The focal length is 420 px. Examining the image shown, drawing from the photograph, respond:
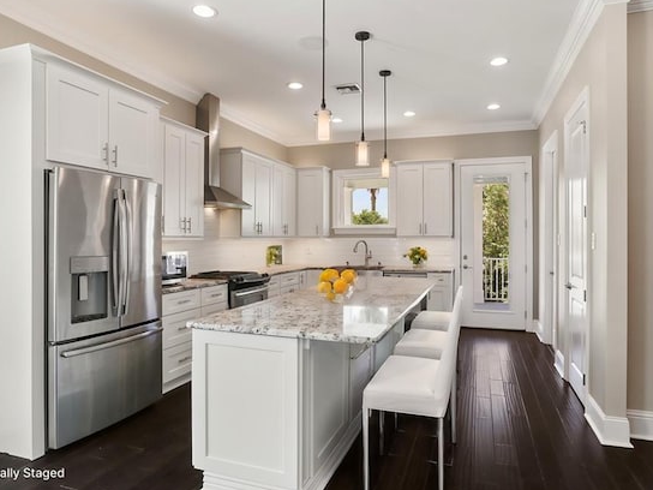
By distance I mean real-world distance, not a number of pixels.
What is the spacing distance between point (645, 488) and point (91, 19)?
467 cm

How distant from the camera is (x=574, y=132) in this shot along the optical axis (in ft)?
11.7

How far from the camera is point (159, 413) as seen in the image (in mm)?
3276

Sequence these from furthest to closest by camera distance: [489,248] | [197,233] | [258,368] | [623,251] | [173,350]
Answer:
[489,248]
[197,233]
[173,350]
[623,251]
[258,368]

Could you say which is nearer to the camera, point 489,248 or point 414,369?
point 414,369

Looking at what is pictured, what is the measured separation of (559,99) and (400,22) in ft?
6.94

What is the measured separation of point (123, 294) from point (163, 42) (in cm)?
211

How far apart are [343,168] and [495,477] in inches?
205

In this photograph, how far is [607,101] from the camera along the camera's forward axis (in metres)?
2.66

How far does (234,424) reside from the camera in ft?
6.93

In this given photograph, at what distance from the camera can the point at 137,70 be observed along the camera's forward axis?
3954mm

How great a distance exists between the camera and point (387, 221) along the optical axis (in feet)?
21.6

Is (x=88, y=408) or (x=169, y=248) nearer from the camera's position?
(x=88, y=408)

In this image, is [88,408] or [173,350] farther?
[173,350]

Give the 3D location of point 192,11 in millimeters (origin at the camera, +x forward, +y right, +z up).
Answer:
(3025, -963, 1684)

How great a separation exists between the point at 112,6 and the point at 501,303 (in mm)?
5734

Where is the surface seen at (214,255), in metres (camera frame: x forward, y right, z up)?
(5.10, -1.36, -0.12)

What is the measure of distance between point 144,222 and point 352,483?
2320 mm

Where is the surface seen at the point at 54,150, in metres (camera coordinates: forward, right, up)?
(2.67, -1.71, 0.59)

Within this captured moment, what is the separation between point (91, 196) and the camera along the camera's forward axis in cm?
282

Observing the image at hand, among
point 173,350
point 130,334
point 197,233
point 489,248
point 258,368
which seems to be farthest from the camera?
point 489,248

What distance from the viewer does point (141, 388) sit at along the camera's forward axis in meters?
3.23

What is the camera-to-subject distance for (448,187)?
19.8 feet
